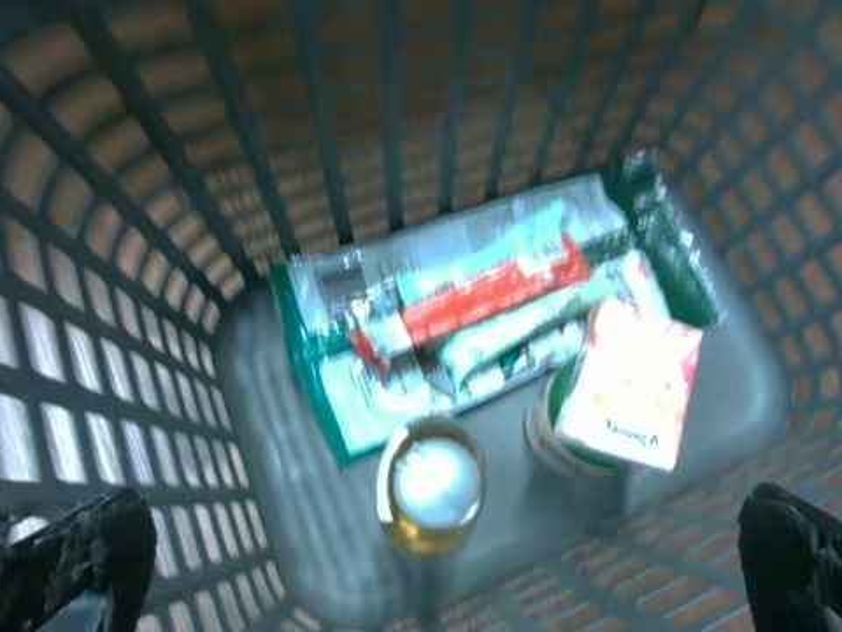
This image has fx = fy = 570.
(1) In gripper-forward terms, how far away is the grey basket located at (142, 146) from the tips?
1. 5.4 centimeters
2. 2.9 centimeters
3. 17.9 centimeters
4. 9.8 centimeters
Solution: 3. 17.9 centimeters
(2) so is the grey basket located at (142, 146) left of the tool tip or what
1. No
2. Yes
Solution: 2. Yes
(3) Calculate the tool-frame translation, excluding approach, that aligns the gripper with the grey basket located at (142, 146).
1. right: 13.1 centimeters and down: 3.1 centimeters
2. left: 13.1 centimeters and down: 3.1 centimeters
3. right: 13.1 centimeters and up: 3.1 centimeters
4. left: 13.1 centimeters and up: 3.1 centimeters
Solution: 4. left: 13.1 centimeters and up: 3.1 centimeters
